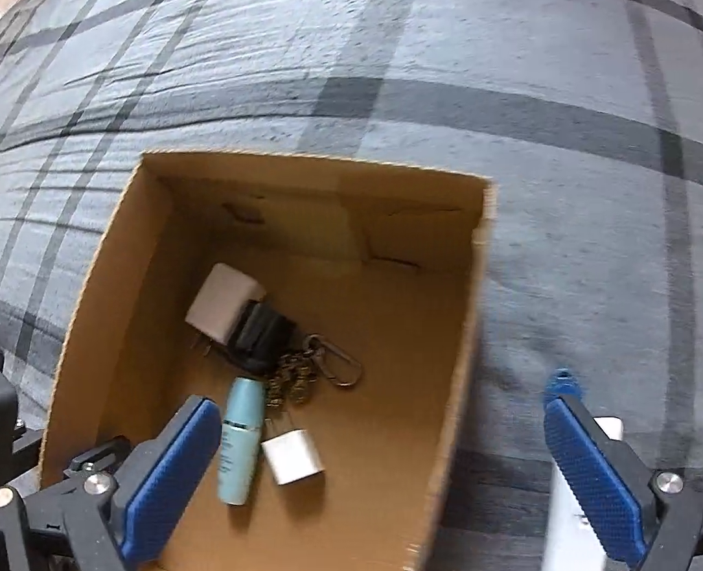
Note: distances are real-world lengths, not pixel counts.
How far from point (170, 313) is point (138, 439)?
10.0cm

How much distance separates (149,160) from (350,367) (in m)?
0.19

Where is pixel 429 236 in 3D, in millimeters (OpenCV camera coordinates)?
(46, -28, 229)

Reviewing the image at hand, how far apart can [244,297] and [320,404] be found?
0.09 m

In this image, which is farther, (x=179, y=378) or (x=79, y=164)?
(x=79, y=164)

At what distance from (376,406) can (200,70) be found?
0.43 metres

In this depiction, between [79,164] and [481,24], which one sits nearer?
[481,24]

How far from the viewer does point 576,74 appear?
30.8 centimetres

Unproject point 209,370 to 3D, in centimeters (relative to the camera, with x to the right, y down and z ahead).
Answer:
(-10.8, 6.4, 28.4)

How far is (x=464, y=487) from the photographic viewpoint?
0.23 m

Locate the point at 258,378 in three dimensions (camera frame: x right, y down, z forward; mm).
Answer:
(-67, 66, 273)

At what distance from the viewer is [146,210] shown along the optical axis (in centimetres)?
23.7

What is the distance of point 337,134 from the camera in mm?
329

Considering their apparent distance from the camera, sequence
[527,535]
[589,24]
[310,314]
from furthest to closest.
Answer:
1. [589,24]
2. [310,314]
3. [527,535]

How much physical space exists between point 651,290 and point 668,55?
31.6 centimetres

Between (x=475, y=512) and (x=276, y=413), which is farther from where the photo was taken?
(x=276, y=413)

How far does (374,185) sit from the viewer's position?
0.19 metres

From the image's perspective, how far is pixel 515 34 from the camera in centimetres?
33.6

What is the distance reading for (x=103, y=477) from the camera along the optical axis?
7.0 cm

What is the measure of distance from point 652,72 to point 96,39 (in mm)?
864

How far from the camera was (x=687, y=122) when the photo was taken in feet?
0.88

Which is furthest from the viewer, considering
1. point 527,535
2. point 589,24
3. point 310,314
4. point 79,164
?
point 79,164

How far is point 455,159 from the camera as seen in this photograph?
0.30 metres
